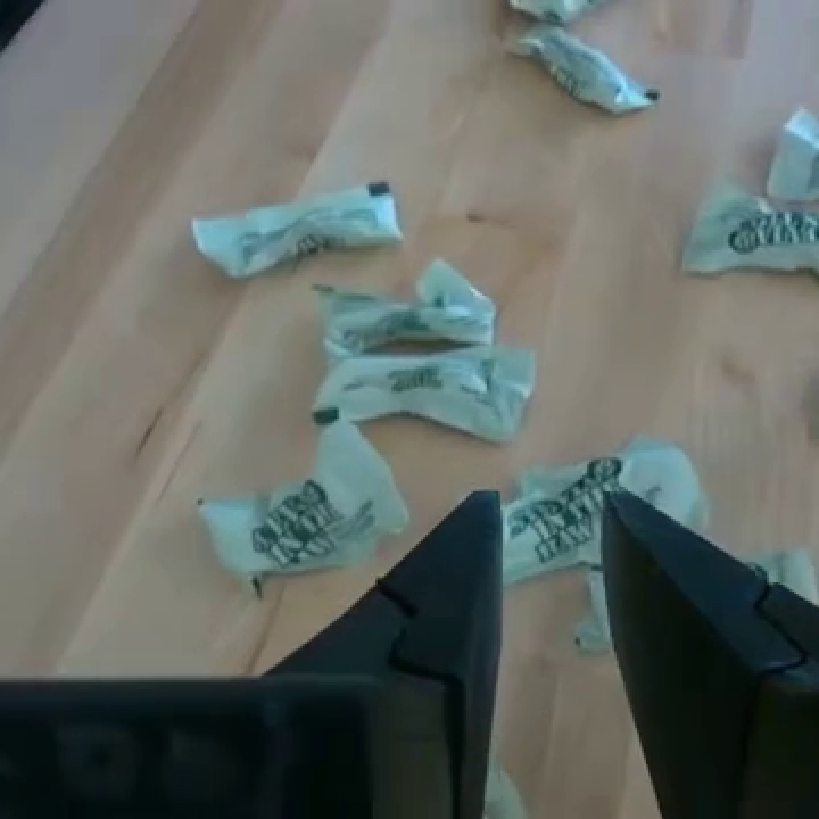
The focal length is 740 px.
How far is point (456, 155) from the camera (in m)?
0.24
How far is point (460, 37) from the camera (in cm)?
27.2
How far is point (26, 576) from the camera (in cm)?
18.4
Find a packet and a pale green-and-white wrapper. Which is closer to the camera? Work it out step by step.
Packet: pixel (310, 526), depth ≈ 17.8 cm
Pale green-and-white wrapper: pixel (276, 235), depth ≈ 22.2 cm
Comparison: 17.8 < 22.2
Answer: packet
